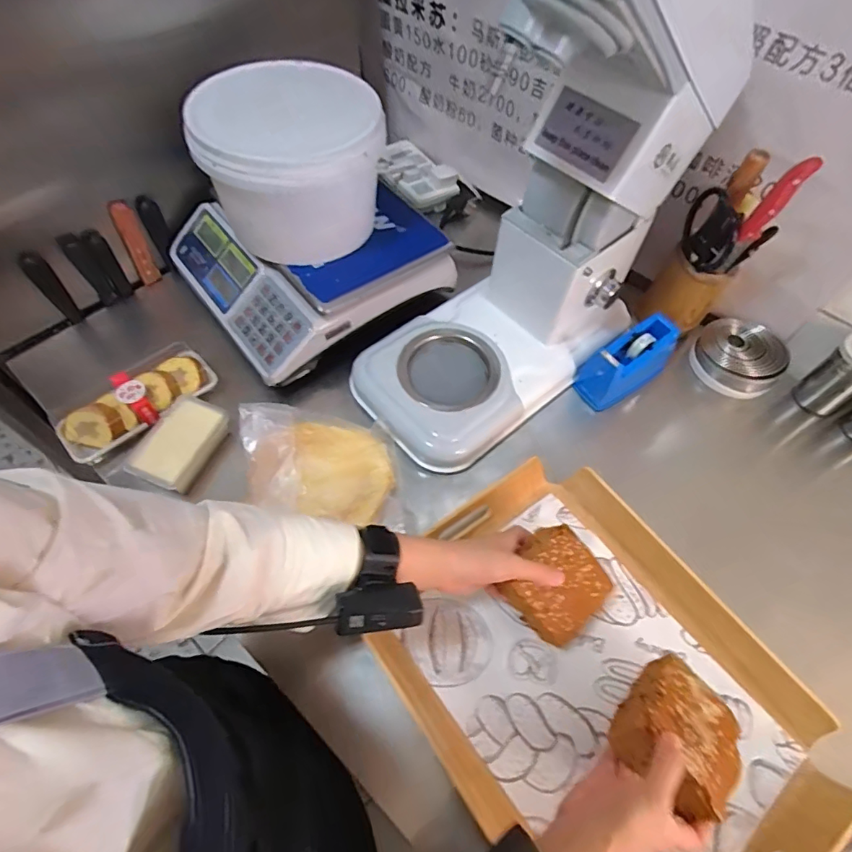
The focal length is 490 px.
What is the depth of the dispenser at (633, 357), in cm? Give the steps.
Endpoints: (580, 397), (677, 327)
Real span ≈ 17.1 cm
Span in the image = √((677 − 580)² + (397 − 327)²) = 120 px
Distance = focal length × real span ÷ span in the image = 490 × 17.1 ÷ 120 = 69.8 cm
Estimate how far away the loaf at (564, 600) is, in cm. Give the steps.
Endpoints: (520, 543), (594, 616)
Real span ≈ 10.8 cm
Span in the image = √((594 − 520)² + (616 − 543)²) = 104 px
Distance = focal length × real span ÷ span in the image = 490 × 10.8 ÷ 104 = 50.9 cm
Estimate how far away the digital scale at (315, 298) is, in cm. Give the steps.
Endpoints: (212, 314), (403, 200)
Real span ≈ 33.4 cm
Span in the image = √((403 − 212)² + (314 − 200)²) = 222 px
Distance = focal length × real span ÷ span in the image = 490 × 33.4 ÷ 222 = 73.7 cm
